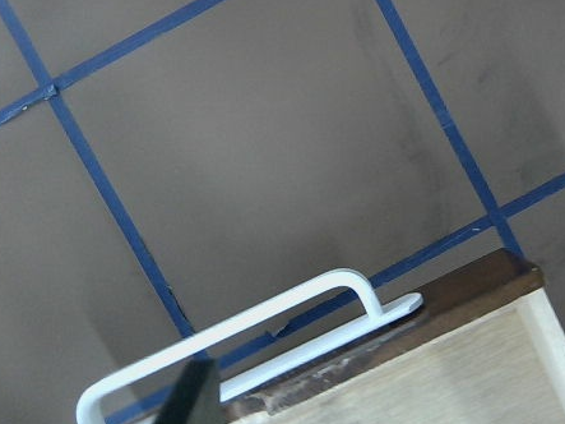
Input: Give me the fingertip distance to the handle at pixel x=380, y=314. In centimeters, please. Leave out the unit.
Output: 14.2
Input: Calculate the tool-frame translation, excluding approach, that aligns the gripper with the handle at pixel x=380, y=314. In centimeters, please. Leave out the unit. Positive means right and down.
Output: 0.3, 3.7
